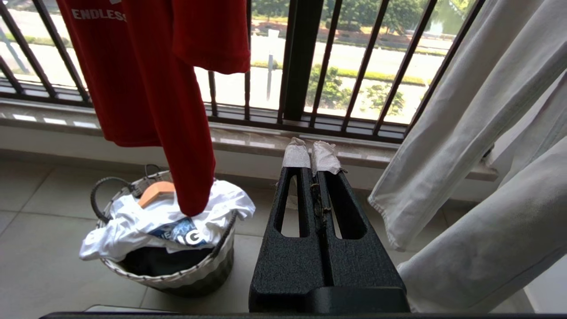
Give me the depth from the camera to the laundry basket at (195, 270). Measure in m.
0.695 metres.
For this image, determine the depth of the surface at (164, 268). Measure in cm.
Depth: 73.1 centimetres.
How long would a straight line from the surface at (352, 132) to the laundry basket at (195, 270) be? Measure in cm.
Looks like 72.2 centimetres.
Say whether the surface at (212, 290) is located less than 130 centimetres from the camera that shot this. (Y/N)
Y.
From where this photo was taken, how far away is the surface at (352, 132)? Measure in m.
It's 1.091 metres away.
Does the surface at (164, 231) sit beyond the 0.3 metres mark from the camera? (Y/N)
Y.
